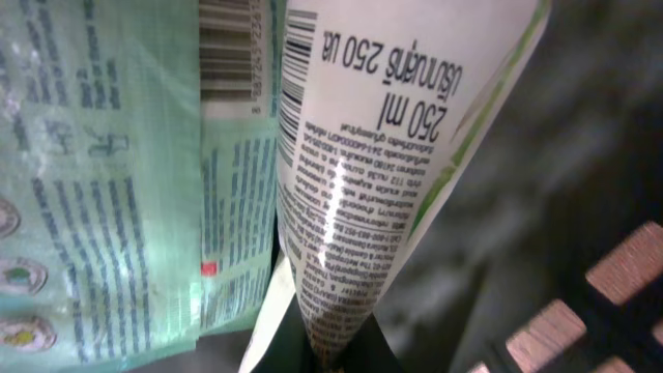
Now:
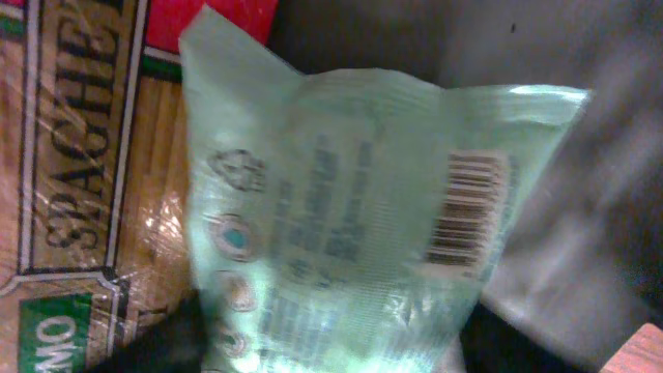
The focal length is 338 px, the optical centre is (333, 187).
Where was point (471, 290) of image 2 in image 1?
moved
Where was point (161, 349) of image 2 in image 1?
on the gripper
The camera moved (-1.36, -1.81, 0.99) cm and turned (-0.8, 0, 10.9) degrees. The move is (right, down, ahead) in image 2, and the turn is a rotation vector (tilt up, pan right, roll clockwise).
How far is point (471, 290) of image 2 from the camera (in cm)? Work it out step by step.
Same point in image 1: it moved, so can't triangulate
Estimated depth ≈ 8.3 cm
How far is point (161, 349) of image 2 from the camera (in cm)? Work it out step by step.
Same point in image 1: it moves with the camera, so can't triangulate
Estimated depth ≈ 7.5 cm
